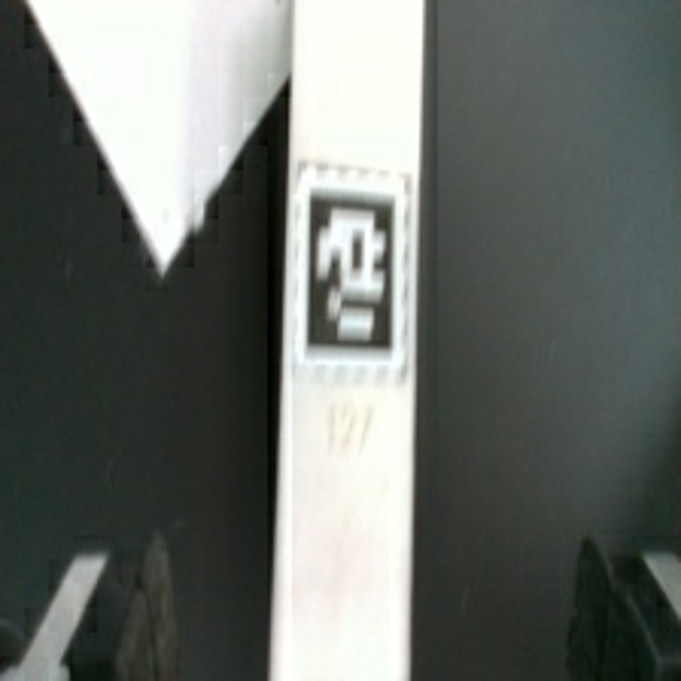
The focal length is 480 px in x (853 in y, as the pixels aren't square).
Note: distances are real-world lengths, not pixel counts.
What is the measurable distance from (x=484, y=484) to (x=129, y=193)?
111 mm

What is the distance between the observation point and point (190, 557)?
13.0 centimetres

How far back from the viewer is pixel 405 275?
111 mm

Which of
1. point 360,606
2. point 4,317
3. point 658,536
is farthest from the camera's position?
point 658,536

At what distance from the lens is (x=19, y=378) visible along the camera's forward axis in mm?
127

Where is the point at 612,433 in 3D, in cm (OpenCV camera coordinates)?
(8.2, 1.7, 14.8)

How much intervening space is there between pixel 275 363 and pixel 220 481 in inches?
0.93

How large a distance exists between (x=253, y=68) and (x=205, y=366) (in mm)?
50

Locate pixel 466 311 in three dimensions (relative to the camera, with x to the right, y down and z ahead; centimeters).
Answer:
(3.6, -0.4, 14.4)

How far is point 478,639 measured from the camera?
0.139m

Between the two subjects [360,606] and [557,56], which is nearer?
[360,606]

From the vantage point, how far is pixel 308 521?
10.5cm

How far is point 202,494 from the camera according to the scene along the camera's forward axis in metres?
0.132

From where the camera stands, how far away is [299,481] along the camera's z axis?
10.5cm

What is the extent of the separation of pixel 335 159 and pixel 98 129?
7.0 cm

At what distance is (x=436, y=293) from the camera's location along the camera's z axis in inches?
5.62

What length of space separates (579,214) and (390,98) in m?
0.073

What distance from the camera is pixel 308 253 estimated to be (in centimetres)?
10.9

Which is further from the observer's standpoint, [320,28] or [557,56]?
[557,56]

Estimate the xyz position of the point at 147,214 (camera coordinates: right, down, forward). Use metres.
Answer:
(-0.055, -0.019, 0.133)

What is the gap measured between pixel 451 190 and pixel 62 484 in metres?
0.118

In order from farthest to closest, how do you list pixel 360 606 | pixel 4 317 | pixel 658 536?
pixel 658 536, pixel 4 317, pixel 360 606
